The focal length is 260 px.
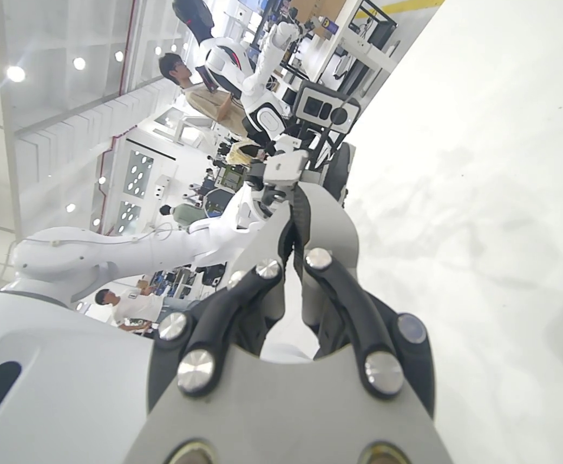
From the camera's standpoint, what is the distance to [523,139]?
21.2cm

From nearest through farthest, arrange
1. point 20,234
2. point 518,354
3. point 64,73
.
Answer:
point 518,354 → point 64,73 → point 20,234

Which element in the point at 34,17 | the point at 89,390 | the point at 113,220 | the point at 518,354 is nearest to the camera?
the point at 518,354

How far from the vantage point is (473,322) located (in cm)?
21.4

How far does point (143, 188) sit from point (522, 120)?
6106 mm

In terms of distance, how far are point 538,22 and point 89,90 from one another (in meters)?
5.707

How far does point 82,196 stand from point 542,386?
6.182 metres

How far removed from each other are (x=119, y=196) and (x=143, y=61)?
109.14 inches

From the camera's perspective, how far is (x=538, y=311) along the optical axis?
0.578 ft

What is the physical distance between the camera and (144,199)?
5.460 m

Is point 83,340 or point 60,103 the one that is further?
point 60,103

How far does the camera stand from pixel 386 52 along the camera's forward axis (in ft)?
5.997

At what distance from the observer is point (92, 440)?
0.961 feet

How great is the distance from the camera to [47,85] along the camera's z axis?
3.509 m

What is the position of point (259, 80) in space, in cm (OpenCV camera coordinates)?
(-11.8, -88.7, 132.9)

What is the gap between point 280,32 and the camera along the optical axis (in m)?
1.106

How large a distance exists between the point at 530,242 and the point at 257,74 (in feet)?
4.838

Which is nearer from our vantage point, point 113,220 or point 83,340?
point 83,340

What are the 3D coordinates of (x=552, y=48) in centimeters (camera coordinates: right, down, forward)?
(27.5, -18.5, 20.5)

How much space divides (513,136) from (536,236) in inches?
4.31

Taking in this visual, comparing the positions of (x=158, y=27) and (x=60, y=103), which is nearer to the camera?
(x=60, y=103)

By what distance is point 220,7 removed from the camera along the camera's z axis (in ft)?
14.454

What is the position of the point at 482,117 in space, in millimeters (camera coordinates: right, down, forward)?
(239, -136, 256)
